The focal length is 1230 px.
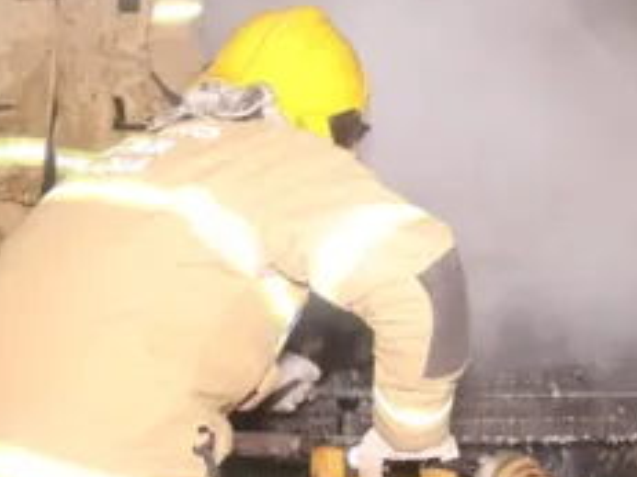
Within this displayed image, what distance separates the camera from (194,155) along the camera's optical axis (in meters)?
2.43

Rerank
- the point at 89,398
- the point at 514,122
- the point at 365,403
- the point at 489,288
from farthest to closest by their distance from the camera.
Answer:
1. the point at 514,122
2. the point at 489,288
3. the point at 365,403
4. the point at 89,398

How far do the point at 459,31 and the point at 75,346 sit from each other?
354 centimetres

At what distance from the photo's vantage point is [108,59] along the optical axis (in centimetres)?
375

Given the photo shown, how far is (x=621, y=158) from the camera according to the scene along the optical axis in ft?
16.8

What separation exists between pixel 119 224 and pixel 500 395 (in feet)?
5.79

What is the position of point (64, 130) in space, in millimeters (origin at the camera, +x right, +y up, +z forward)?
(-756, 321, 3725)

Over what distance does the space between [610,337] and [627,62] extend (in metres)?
1.84

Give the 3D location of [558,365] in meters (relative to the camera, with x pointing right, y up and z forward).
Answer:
(0.77, -0.41, 3.92)

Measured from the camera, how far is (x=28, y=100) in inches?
143

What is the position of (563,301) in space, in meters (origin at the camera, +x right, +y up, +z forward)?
(0.89, -0.23, 4.44)

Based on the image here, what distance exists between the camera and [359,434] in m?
3.80

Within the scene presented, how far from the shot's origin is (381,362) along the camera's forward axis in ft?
8.13

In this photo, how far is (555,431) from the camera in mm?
3762

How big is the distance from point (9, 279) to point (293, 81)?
0.70m

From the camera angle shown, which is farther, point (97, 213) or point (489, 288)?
point (489, 288)

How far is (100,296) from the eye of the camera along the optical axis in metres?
2.33

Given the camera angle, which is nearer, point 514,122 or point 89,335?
point 89,335

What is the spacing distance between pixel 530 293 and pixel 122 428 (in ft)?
8.01

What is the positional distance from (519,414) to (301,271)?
154 centimetres

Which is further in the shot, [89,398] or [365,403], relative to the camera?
[365,403]

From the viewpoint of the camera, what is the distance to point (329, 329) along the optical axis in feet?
13.1

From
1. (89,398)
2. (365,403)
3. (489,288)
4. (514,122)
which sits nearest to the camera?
(89,398)
